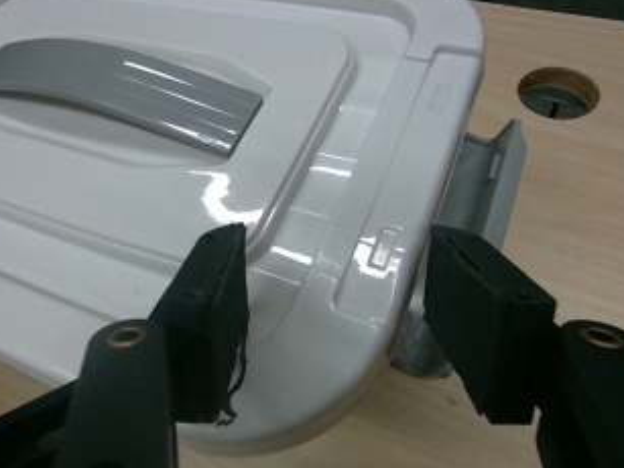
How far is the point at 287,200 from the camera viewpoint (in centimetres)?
11.2

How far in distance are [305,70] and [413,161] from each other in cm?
6.0

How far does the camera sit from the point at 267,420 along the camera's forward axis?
0.271ft

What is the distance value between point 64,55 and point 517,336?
176 mm

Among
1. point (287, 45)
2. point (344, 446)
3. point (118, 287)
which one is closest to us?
point (118, 287)

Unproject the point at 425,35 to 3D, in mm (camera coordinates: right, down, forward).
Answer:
(37, -64, 143)

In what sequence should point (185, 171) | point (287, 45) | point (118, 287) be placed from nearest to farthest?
1. point (118, 287)
2. point (185, 171)
3. point (287, 45)

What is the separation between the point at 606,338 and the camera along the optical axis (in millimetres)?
64

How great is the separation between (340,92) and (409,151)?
0.123 ft

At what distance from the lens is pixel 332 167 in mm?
119

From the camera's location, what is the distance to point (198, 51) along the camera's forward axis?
16.6 cm

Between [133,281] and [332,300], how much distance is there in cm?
5.0

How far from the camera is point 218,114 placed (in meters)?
0.132

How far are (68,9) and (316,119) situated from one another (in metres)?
0.159

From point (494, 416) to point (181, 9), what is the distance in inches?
7.53

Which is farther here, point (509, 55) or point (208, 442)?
point (509, 55)

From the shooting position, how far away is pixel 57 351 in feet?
0.320

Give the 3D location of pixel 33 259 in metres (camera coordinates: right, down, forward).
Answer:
(-0.076, 0.007, 0.118)

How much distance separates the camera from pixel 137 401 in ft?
0.167

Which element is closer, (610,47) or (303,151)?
(303,151)

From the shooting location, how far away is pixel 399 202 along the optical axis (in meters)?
0.101

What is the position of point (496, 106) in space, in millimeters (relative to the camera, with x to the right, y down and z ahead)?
(124, -86, 298)
